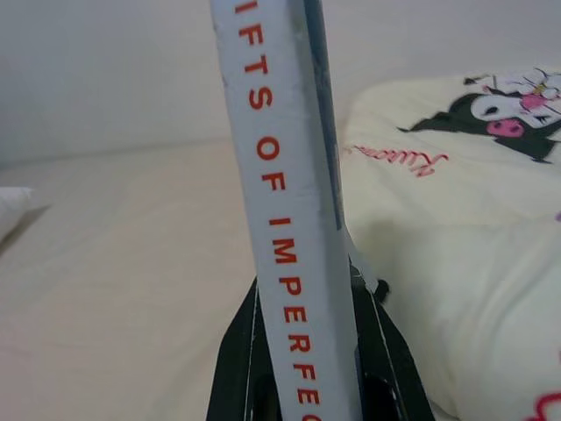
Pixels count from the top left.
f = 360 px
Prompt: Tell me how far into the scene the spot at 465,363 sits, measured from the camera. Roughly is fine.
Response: about 20 centimeters

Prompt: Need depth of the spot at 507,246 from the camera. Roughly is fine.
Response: about 23 centimeters

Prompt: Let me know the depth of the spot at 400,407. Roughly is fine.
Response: about 6 centimeters

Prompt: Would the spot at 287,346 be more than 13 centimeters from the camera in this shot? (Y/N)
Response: N

